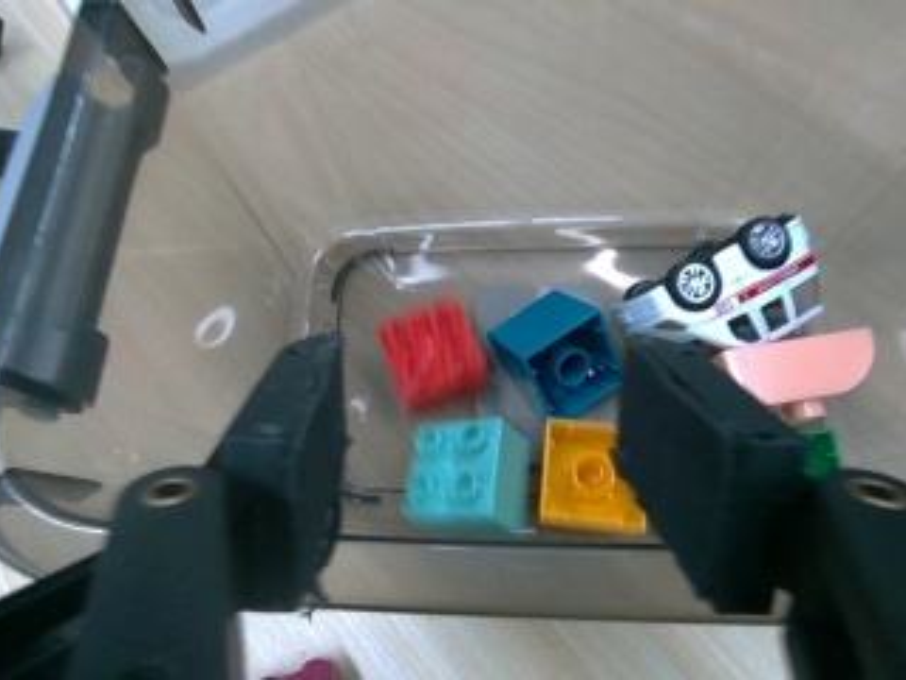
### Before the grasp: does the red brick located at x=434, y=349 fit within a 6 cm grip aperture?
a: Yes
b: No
a

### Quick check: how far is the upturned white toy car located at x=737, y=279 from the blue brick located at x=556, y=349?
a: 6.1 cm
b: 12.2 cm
a

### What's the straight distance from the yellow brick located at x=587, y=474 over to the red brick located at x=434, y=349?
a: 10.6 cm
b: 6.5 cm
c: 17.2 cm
b

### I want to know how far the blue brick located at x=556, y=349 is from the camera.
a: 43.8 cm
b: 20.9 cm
b

